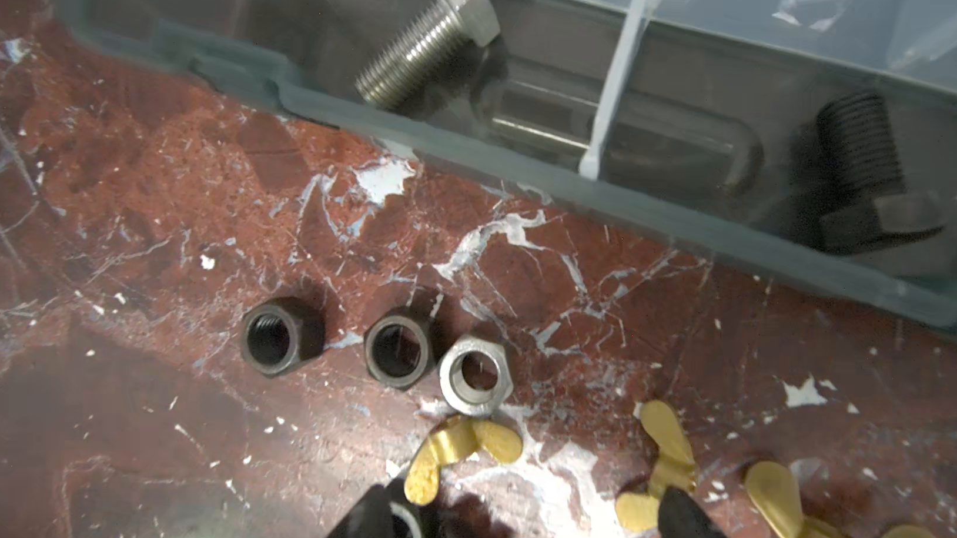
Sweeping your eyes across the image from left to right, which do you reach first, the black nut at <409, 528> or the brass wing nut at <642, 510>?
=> the black nut
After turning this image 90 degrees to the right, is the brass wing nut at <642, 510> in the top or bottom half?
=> bottom
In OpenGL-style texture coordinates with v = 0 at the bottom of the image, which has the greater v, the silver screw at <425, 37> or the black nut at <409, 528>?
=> the silver screw
